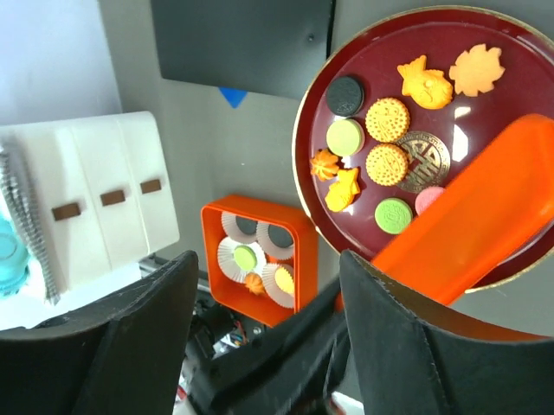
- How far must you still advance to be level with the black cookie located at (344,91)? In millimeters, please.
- About 275 millimeters.
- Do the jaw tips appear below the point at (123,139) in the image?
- Yes.
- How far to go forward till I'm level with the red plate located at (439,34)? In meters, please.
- About 0.259 meters.
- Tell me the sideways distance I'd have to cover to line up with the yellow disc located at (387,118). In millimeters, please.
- Right 126 millimeters.
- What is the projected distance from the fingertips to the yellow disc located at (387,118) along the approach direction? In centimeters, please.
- About 23.6 centimeters.
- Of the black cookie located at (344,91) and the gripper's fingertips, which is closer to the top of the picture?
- The black cookie located at (344,91).
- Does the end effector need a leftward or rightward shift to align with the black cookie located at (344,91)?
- Right.
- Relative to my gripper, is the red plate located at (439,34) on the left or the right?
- Right.
